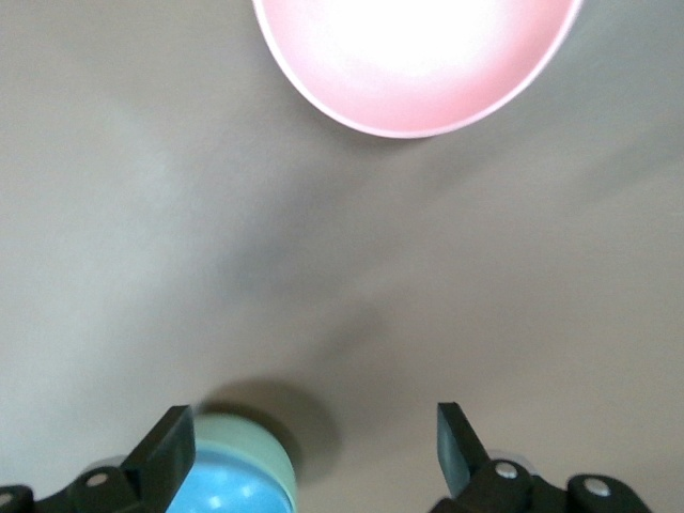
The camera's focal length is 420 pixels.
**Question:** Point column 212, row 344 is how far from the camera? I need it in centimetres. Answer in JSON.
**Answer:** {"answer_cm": 33.8}

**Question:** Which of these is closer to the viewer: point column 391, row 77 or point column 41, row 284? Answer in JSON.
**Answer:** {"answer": "point column 391, row 77"}

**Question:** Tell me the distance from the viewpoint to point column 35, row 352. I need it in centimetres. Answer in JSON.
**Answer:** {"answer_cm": 36.8}

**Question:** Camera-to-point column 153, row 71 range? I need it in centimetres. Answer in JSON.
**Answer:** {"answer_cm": 24.7}

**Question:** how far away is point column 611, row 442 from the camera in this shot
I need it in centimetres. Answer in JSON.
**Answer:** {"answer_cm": 33.0}

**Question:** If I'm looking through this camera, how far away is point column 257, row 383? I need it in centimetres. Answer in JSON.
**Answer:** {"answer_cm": 35.2}

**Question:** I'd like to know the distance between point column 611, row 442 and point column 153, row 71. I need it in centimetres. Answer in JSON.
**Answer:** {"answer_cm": 43.0}

